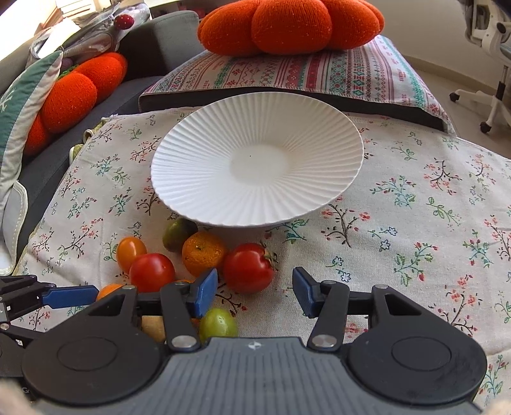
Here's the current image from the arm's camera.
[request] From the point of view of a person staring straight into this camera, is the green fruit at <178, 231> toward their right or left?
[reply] right
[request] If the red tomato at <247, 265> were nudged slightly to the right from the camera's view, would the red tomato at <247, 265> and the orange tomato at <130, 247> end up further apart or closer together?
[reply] further apart
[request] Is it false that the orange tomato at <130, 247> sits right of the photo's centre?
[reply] yes
